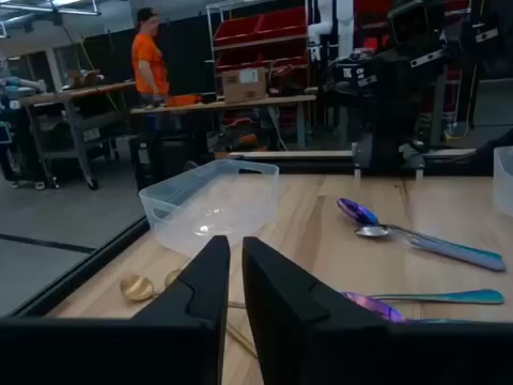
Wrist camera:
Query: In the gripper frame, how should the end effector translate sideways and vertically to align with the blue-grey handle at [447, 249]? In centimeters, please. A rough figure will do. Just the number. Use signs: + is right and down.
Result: (27, 14)
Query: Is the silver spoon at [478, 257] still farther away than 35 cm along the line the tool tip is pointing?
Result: No.
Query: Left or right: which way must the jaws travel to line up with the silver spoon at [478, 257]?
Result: right
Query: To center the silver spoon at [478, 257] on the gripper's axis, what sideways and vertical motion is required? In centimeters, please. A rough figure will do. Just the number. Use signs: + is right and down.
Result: (29, 14)
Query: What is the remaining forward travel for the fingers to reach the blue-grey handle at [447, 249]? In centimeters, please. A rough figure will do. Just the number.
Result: 26
